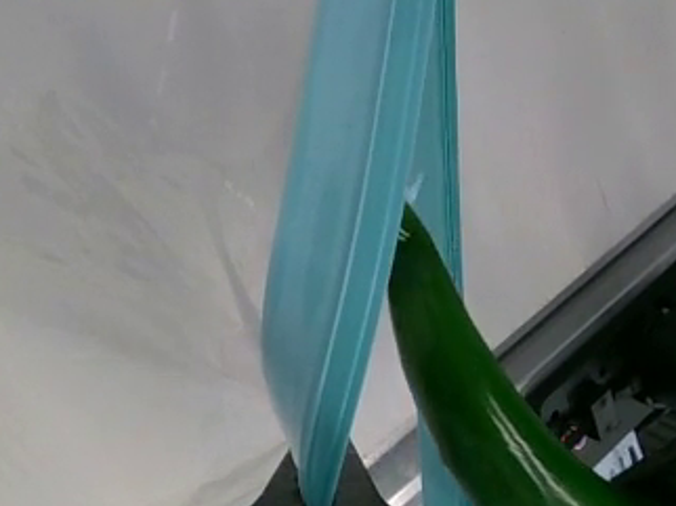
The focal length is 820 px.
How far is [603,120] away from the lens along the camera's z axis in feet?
1.381

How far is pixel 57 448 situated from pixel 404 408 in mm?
161

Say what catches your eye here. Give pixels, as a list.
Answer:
- light blue zipper strip (362, 154)

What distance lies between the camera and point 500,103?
1.241ft

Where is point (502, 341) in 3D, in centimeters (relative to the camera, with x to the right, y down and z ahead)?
(8.3, 4.5, 41.4)

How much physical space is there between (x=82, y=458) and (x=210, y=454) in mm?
53

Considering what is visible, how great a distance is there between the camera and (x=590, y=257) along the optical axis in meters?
0.438

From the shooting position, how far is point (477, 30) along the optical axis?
14.29 inches

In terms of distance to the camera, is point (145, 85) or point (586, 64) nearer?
point (145, 85)

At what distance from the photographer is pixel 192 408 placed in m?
0.316

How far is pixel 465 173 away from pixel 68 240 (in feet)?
0.588

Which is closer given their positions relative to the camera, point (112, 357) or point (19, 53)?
point (19, 53)

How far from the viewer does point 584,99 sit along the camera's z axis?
0.410 metres

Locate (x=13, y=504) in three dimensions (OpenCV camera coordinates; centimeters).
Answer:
(-11.6, 8.9, 28.1)

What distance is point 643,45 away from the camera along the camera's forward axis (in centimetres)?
42.8

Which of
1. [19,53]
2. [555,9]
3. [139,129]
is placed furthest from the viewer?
[555,9]

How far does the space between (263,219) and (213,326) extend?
0.045 meters

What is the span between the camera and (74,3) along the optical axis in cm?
26.6
